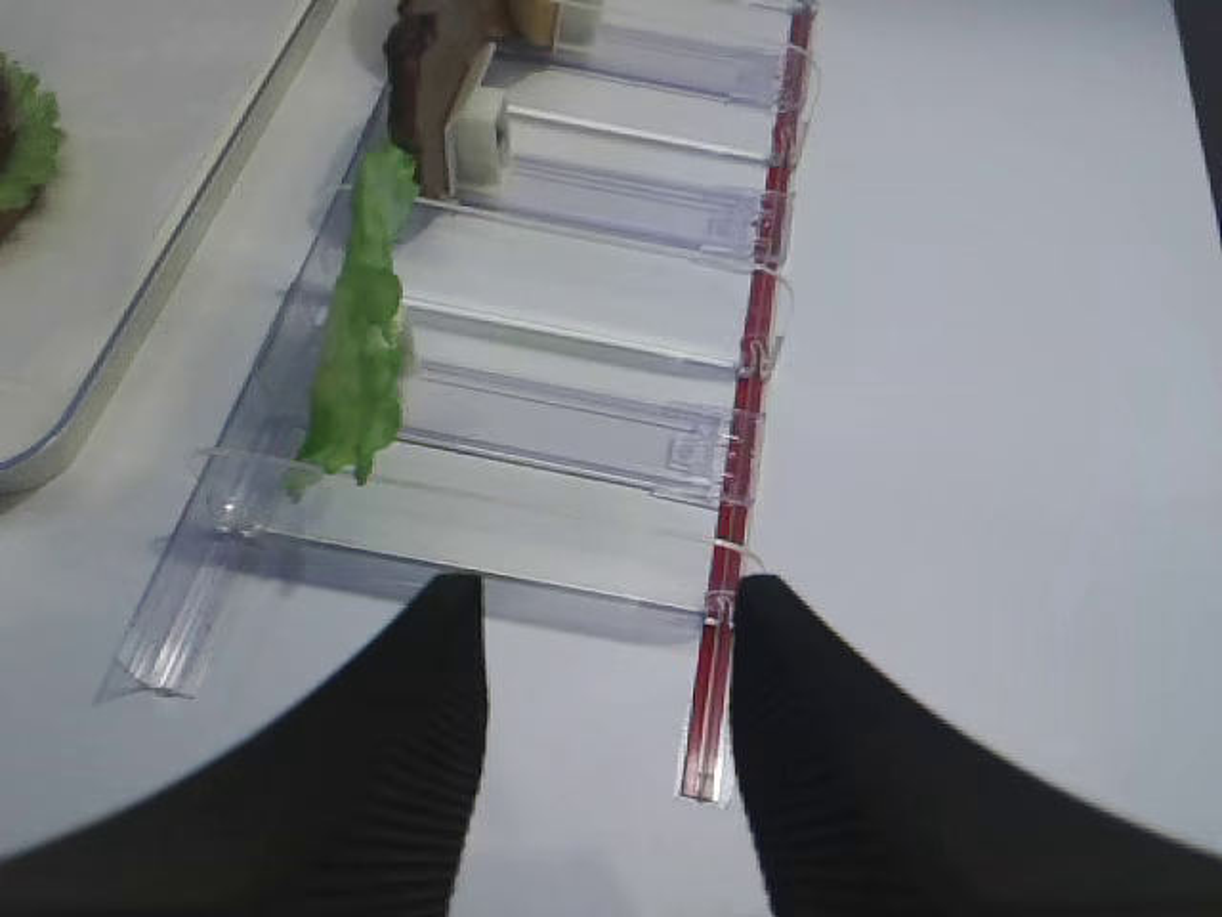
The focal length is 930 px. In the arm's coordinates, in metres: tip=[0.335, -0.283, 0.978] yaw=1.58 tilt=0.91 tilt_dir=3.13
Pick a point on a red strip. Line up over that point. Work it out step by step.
Red strip: at (711, 696)
Where the gripper would land: (590, 821)
Gap right in the image ≈ 0.038 m
Gap up in the image ≈ 0.038 m
Image right, in the arm's axes = (cos(yaw), sin(yaw)) = (cos(1.58), sin(1.58)) = (-0.009, 1.000)
Image up, in the arm's axes = (-sin(yaw), cos(yaw)) = (-1.000, -0.009)
Move = gap right · image right + gap up · image up = 0.038 · (-0.009, 1.000) + 0.038 · (-1.000, -0.009) = (-0.038, 0.038) m
Target = tip + move = (0.335, -0.283) + (-0.038, 0.038) = (0.297, -0.245) m
Distance to move = √((-0.038)² + 0.038²) = 0.054 m
Already lined up (within 0.02 m)? 0.054 ≥ 0.02, so no
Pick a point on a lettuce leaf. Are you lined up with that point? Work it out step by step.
Lettuce leaf: at (367, 354)
Where the gripper would land: (590, 821)
Gap right in the image ≈ -0.064 m
Gap up in the image ≈ 0.107 m
Image right, in the arm's axes = (cos(yaw), sin(yaw)) = (cos(1.58), sin(1.58)) = (-0.009, 1.000)
Image up, in the arm's axes = (-sin(yaw), cos(yaw)) = (-1.000, -0.009)
Move = gap right · image right + gap up · image up = -0.064 · (-0.009, 1.000) + 0.107 · (-1.000, -0.009) = (-0.106, -0.065) m
Target = tip + move = (0.335, -0.283) + (-0.106, -0.065) = (0.229, -0.348) m
Distance to move = √((-0.106)² + (-0.065)²) = 0.124 m
Lined up (within 0.02 m)? 0.124 ≥ 0.02, so no
